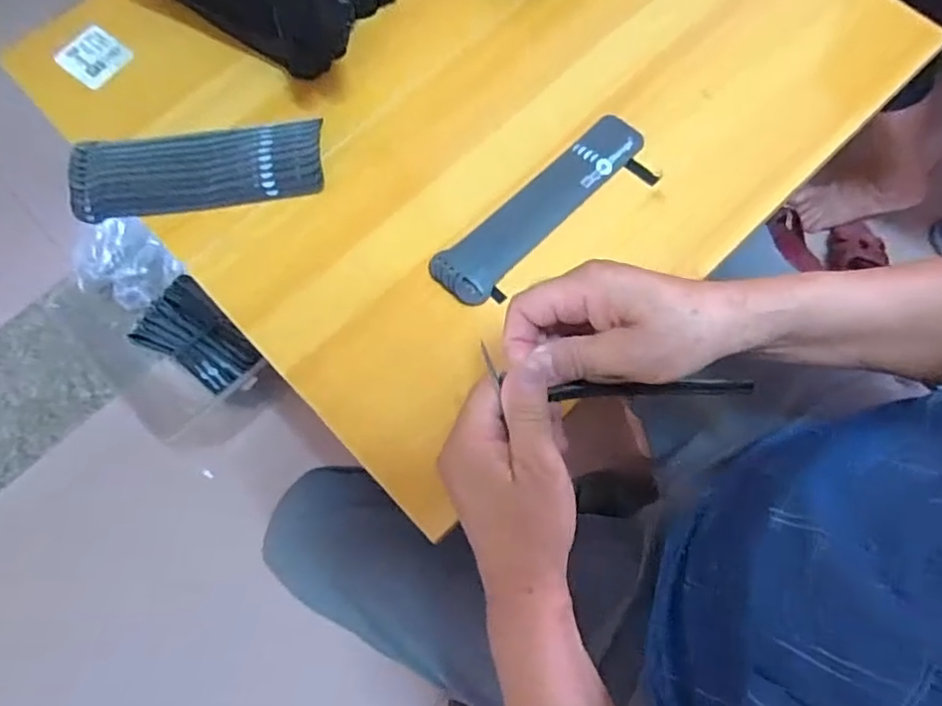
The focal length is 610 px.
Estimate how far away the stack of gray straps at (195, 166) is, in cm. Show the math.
Opposite edges: (67, 185), (322, 158)
True size ≈ 20.8 cm
Size in the image = √((322 - 67)² + (185 - 158)²) = 256 px
Depth = focal length × true size / size in the image = 610 × 20.8 / 256 = 49.6 cm
